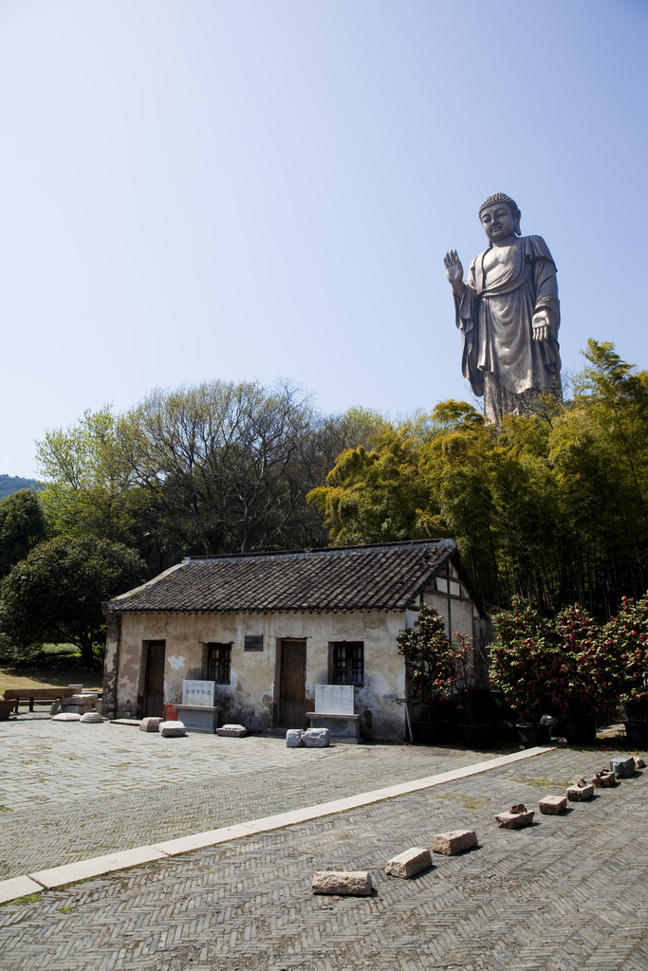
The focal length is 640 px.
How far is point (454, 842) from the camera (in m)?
5.39
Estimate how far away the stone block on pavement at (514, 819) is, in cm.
622.7
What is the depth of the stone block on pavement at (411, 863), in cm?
485.5
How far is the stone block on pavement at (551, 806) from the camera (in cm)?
680.5
